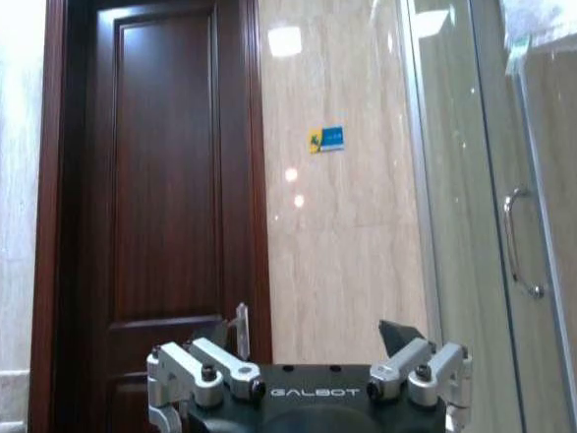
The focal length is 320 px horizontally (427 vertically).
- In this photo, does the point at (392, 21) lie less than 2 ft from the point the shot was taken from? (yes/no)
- no
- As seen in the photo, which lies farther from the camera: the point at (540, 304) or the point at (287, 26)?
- In terms of distance to the camera, between the point at (540, 304) and the point at (287, 26) the larger belongs to the point at (287, 26).
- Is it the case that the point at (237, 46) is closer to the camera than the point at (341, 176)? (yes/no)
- no
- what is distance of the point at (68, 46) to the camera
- The z-distance from the camera to the point at (68, 46) is 4.2 ft.
